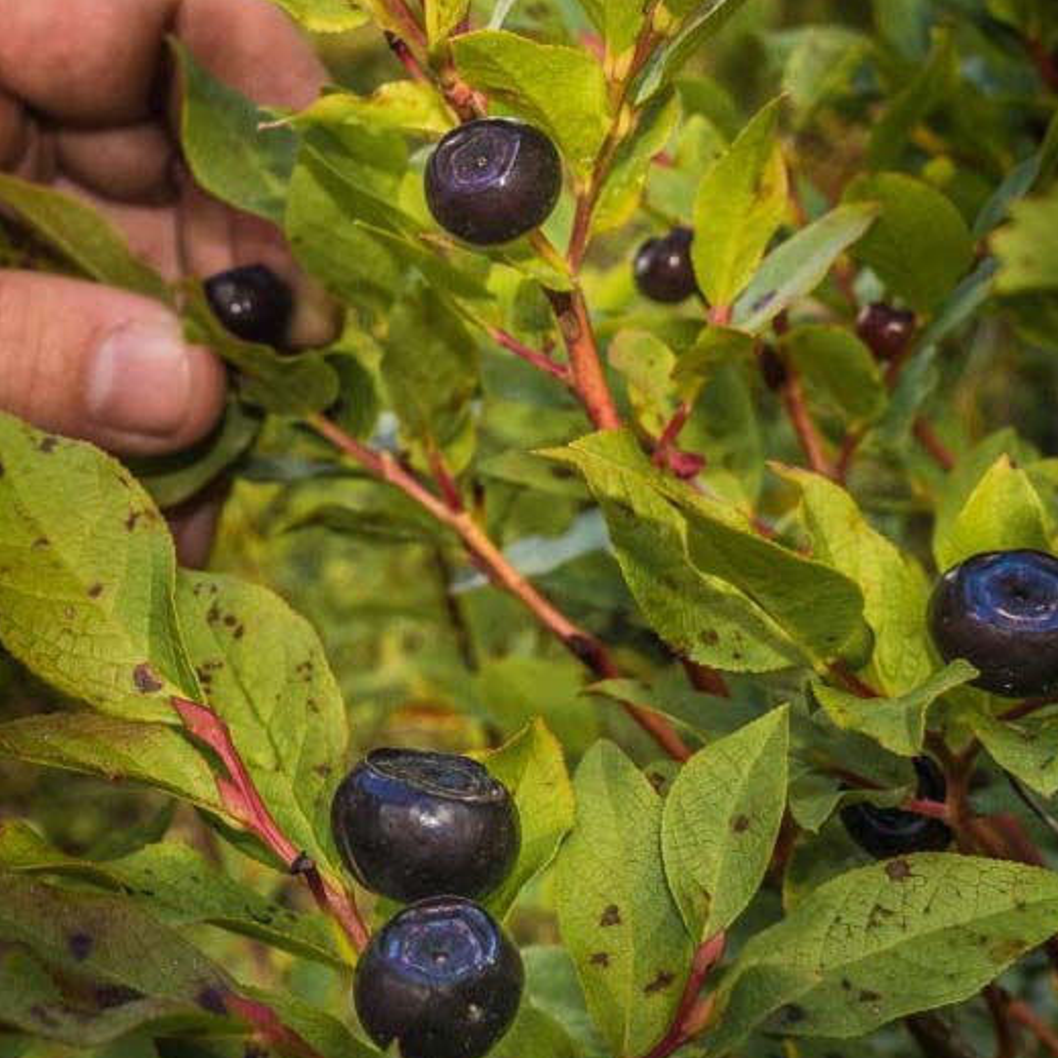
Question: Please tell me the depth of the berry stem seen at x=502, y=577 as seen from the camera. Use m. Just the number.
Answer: 0.189

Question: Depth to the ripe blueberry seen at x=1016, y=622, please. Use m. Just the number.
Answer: 0.140

